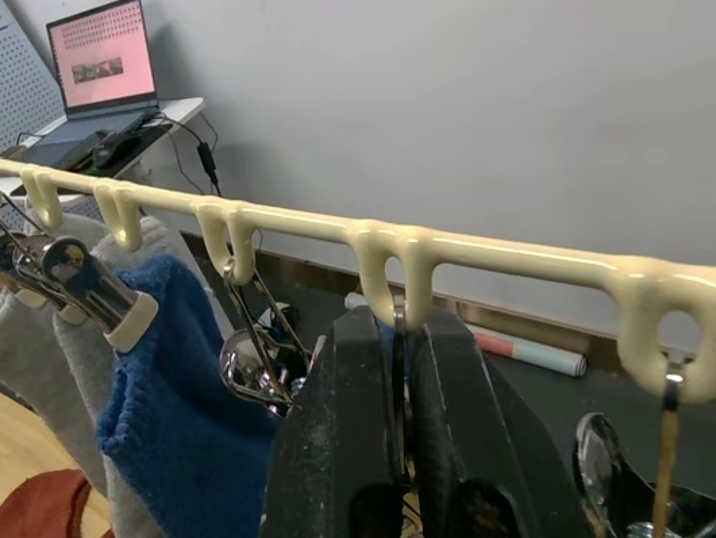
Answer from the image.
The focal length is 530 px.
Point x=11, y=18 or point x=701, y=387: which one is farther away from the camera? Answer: point x=11, y=18
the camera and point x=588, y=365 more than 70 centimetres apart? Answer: yes
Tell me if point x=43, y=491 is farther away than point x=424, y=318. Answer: yes
